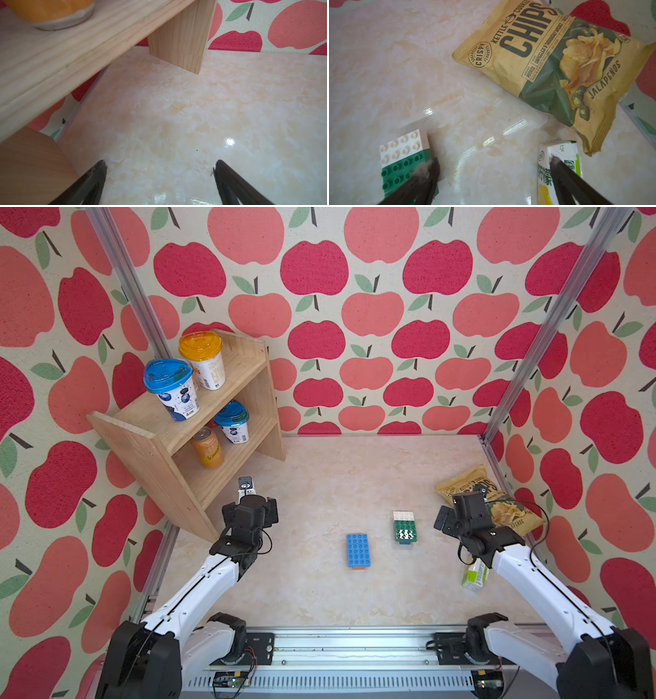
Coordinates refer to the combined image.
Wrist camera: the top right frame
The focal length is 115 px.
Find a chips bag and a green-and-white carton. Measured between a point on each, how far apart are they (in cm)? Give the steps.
Chips bag: at (550, 62), depth: about 16.5 cm
Green-and-white carton: at (545, 173), depth: about 16.2 cm
Gap in the image plane: about 14.7 cm
Depth gap = 16.5 - 16.2 = 0.3 cm
Total distance = sqrt(gap in the image plane^2 + depth gap^2) = sqrt(14.7^2 + 0.3^2) = 14.7 cm
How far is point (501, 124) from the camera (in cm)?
22.0
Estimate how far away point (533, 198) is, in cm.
18.5
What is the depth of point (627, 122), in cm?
20.9
